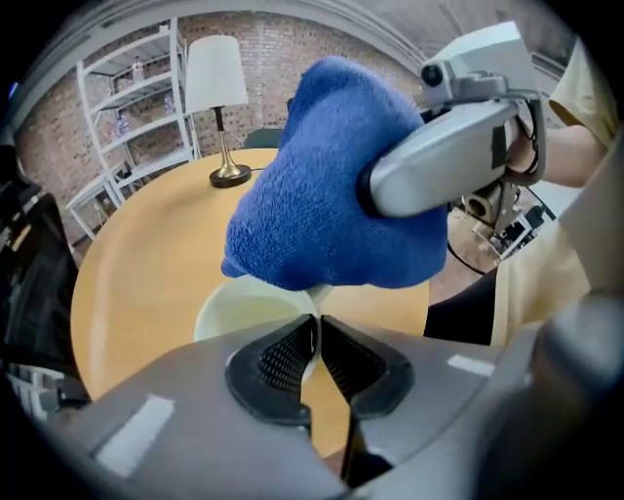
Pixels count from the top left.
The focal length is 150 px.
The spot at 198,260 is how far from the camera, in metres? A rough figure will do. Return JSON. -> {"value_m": 0.21}
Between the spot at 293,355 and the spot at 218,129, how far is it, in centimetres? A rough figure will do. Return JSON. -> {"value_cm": 48}
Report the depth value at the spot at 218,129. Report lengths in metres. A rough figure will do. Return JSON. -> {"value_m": 0.28}
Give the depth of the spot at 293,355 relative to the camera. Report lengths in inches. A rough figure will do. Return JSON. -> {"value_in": 3}
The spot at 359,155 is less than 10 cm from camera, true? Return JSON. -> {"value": true}
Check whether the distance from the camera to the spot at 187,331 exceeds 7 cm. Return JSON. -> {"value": true}
